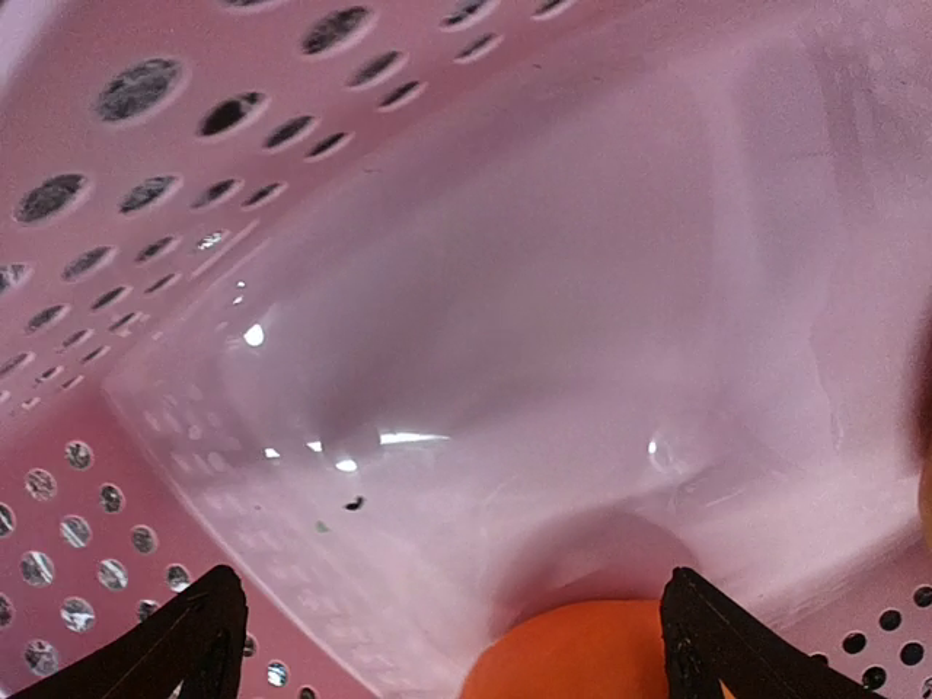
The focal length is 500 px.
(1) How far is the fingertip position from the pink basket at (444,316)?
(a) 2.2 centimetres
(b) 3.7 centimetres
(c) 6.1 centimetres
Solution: (c) 6.1 centimetres
